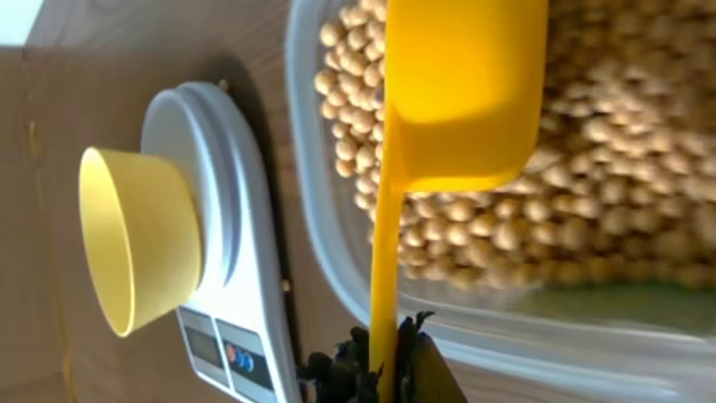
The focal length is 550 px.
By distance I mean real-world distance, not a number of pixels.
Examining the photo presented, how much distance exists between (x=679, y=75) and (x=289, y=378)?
0.28 metres

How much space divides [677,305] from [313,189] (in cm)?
10.3

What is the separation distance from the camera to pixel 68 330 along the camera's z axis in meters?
0.97

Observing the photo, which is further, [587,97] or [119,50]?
[119,50]

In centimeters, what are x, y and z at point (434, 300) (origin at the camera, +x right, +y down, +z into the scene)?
(2.1, 2.7, 15.0)

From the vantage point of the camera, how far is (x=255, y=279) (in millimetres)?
328

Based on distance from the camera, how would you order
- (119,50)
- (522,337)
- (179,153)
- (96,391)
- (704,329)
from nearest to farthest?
(704,329)
(522,337)
(179,153)
(119,50)
(96,391)

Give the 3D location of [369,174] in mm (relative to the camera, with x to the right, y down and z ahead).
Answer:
(4, -8, 169)

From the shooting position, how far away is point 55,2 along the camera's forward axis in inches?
29.87

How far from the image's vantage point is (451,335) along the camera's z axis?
0.14 metres

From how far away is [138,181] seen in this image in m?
0.32

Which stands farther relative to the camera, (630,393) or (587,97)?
(587,97)

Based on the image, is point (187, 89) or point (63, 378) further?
point (63, 378)

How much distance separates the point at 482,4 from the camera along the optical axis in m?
0.11

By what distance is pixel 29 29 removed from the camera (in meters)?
0.93

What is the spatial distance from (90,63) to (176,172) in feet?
1.27

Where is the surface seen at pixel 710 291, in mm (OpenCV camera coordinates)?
(72, 18, 111)

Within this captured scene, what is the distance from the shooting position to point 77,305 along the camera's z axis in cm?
89.1

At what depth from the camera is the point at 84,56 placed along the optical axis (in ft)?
2.17

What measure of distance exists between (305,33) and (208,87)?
20.4 centimetres

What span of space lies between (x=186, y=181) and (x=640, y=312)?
0.946 ft

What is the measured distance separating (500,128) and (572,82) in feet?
0.10

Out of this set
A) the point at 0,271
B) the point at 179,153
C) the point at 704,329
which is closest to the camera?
the point at 704,329
